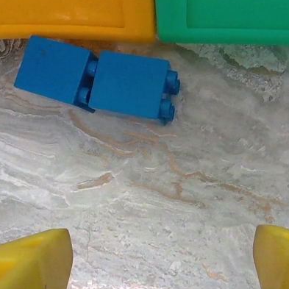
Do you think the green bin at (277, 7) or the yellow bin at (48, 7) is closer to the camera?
The green bin
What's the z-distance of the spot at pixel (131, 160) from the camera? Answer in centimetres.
18.1 cm
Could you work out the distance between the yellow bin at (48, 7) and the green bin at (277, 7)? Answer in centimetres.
11.7 cm
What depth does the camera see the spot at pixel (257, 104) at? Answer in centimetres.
16.7 cm
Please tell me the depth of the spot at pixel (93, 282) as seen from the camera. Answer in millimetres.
181 mm
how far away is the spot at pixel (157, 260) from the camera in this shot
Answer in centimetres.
17.4 cm
